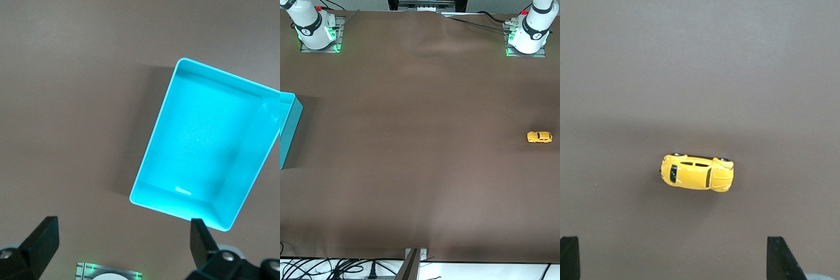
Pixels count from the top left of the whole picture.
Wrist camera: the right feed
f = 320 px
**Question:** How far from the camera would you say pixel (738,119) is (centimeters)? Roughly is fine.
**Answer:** Roughly 47 centimeters.

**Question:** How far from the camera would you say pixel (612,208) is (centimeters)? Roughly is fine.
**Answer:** Roughly 49 centimeters.

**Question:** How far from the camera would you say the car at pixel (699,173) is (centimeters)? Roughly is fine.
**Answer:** Roughly 44 centimeters.

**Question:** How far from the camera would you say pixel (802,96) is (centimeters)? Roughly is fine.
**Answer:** Roughly 46 centimeters.

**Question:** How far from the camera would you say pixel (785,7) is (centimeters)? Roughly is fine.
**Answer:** Roughly 43 centimeters.

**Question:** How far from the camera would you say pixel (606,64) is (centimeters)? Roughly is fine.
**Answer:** Roughly 45 centimeters.

